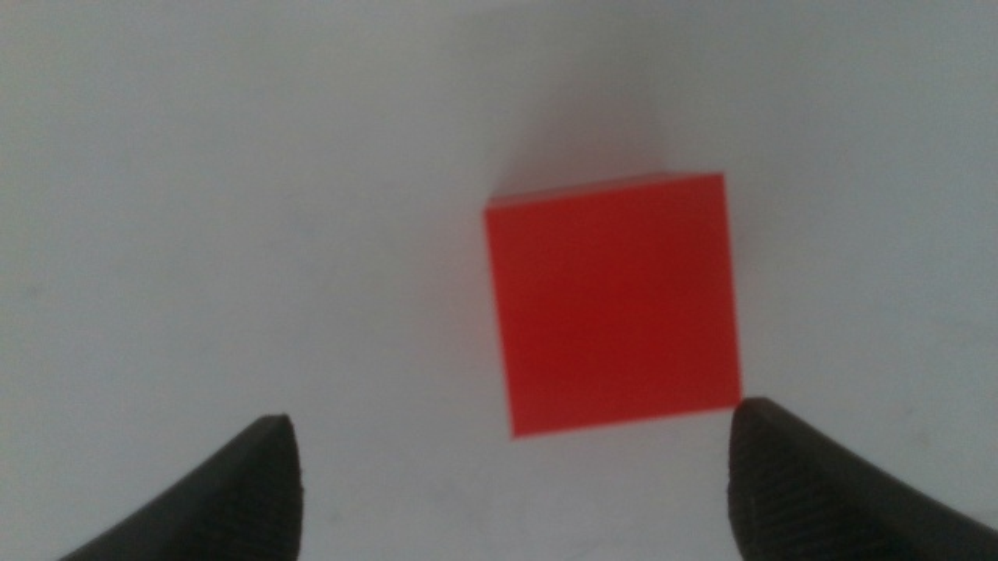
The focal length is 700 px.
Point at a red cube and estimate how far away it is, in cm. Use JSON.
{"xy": [612, 250], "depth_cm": 14.2}
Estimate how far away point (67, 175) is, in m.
0.190
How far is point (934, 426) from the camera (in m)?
0.200
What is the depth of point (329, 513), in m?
0.205
